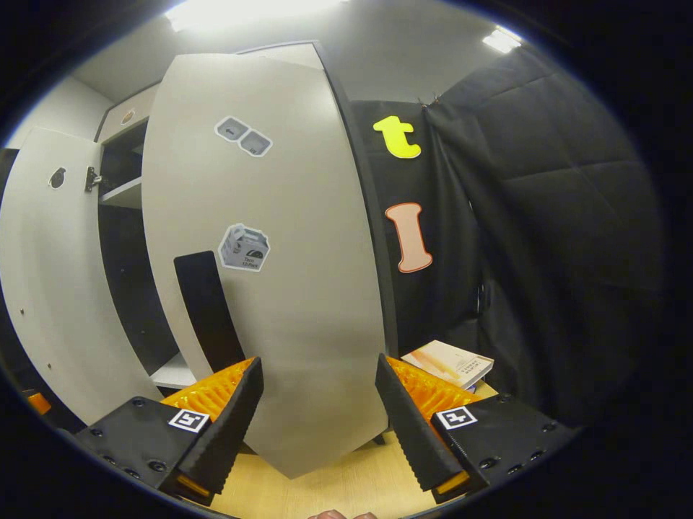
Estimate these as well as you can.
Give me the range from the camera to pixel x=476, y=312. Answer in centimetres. 92.0 cm
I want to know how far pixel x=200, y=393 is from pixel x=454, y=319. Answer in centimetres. 107.0 cm
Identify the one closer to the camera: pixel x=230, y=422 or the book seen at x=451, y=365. pixel x=230, y=422
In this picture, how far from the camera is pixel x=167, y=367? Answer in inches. 13.6 in
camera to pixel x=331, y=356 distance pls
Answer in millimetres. 295 mm
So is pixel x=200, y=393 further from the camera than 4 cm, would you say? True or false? true
